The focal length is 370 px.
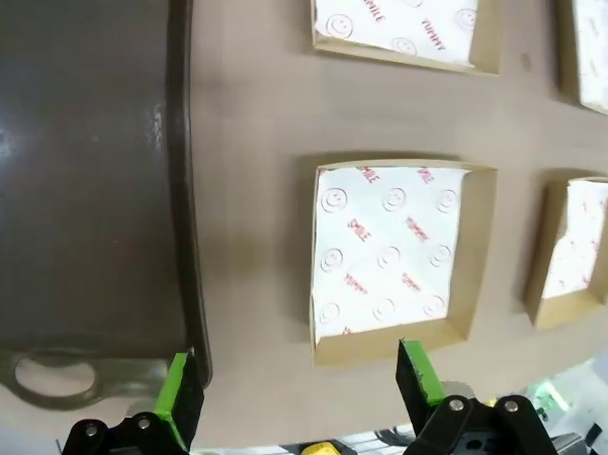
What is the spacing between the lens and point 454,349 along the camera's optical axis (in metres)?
0.32

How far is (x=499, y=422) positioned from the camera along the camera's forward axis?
0.269ft

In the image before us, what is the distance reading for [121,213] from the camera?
22.1cm

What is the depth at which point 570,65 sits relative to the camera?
0.764 feet

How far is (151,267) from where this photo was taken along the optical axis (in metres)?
0.23

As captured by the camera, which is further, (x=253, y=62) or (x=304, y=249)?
(x=304, y=249)

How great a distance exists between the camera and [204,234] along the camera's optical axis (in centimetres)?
24.1

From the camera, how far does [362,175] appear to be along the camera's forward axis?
0.784 ft

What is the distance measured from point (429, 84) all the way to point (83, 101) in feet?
0.77

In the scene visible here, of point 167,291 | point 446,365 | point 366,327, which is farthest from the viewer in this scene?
point 446,365

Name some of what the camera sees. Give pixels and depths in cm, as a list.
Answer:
- lined box (393, 252): 26.9 cm

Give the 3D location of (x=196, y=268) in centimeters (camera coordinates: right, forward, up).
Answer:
(-7.4, 24.4, -2.8)

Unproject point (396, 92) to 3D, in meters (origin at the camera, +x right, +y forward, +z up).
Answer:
(0.063, 0.236, 0.093)

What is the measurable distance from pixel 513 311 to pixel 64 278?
1.312 feet

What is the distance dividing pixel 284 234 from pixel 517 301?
0.25 metres

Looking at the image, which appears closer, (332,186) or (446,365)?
(332,186)

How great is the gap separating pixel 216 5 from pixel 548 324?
397 mm

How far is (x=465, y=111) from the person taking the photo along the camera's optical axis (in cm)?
24.9
